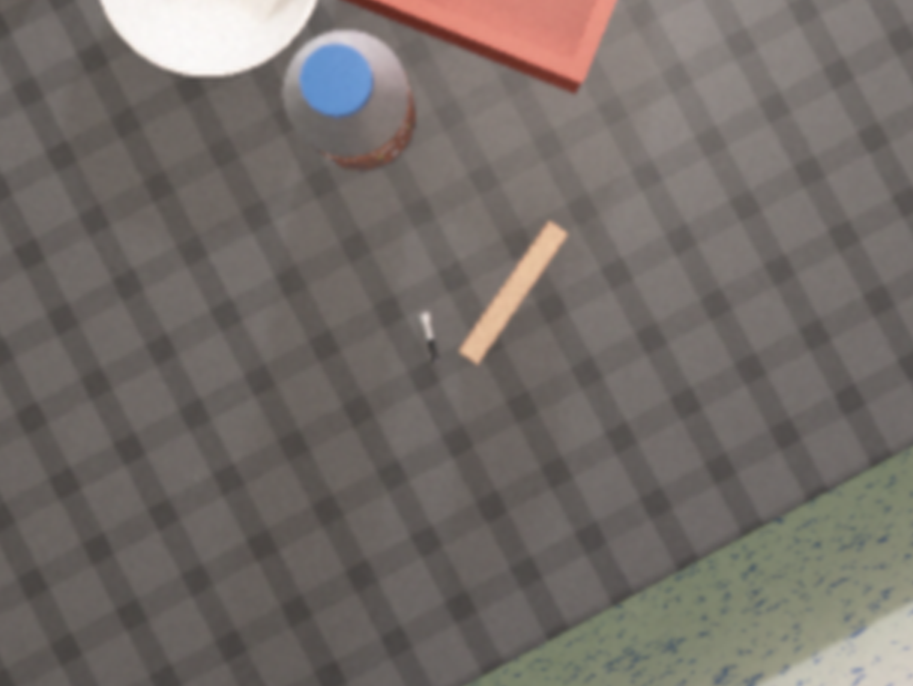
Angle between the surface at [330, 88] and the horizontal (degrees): 0
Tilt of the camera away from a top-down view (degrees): 2
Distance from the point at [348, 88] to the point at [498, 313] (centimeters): 15
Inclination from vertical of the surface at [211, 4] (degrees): 90
